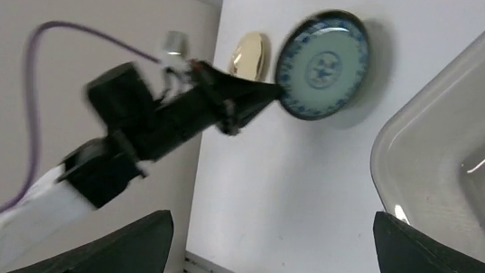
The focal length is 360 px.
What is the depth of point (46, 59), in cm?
76.7
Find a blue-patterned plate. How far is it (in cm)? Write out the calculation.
Location: (322, 67)
Endpoints: (282, 105), (362, 25)
Apparent size = sqrt((362 - 282)^2 + (105 - 25)^2) = 113 px
Physical size ≈ 14.7 cm
Distance = focal length * physical size / apparent size = 360 * 14.7 / 113 = 46.8 cm
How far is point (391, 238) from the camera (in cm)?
12.3
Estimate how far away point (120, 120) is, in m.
0.394
